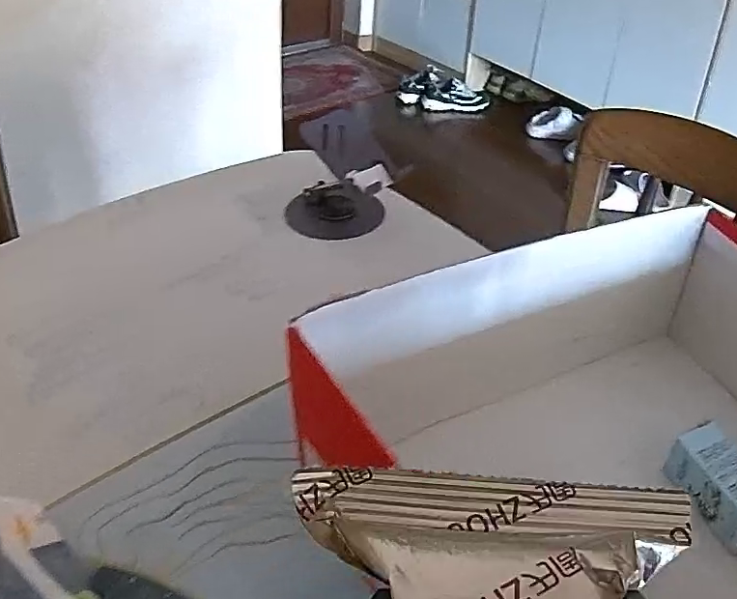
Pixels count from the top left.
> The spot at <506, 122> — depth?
About 103.0 in.
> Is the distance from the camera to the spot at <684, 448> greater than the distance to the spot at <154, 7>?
No.
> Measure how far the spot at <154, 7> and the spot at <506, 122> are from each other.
About 67.0 in.
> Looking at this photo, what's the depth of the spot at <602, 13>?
About 82.5 in.
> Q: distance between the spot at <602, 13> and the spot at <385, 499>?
About 89.8 in.
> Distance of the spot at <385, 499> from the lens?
About 6.1 in.
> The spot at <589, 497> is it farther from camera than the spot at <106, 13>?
No.
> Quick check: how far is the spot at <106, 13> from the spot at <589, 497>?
About 48.2 in.
